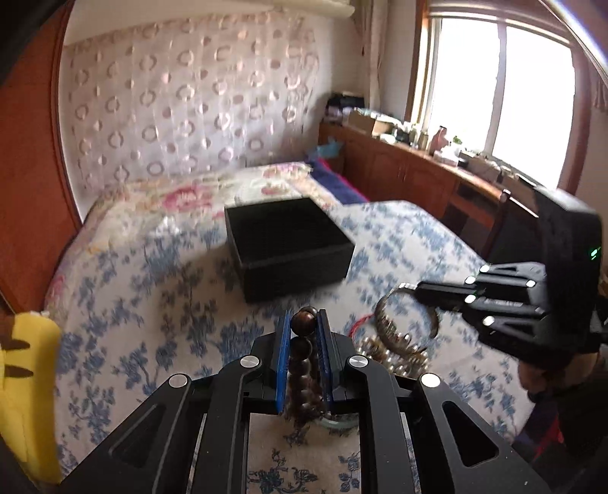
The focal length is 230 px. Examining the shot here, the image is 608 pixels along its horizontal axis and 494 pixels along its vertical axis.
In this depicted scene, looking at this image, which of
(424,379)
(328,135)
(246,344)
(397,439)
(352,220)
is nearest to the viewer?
(397,439)

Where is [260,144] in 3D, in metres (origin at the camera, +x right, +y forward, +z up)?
(-0.395, 1.955, 1.060)

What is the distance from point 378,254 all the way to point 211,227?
267mm

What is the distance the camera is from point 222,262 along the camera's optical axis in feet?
0.98

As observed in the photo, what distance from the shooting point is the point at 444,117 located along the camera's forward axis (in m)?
1.43

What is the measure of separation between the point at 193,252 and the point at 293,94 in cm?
208.2

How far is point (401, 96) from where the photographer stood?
1567mm

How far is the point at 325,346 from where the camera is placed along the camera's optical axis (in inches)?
3.51

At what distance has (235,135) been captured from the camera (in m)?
1.82

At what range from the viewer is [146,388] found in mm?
157

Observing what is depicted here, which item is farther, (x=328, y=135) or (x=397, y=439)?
(x=328, y=135)

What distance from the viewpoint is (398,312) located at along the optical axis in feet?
0.85

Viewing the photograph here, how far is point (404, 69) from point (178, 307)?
230.9 cm

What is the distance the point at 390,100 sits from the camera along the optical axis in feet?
5.55

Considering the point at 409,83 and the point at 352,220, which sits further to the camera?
the point at 409,83

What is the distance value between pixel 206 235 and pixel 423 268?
0.34 metres

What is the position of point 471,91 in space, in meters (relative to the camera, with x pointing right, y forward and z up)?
(1.299, 1.091, 1.292)

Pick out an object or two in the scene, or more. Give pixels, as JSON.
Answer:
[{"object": "silver bangle", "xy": [403, 319]}, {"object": "yellow plush", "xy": [27, 380]}]
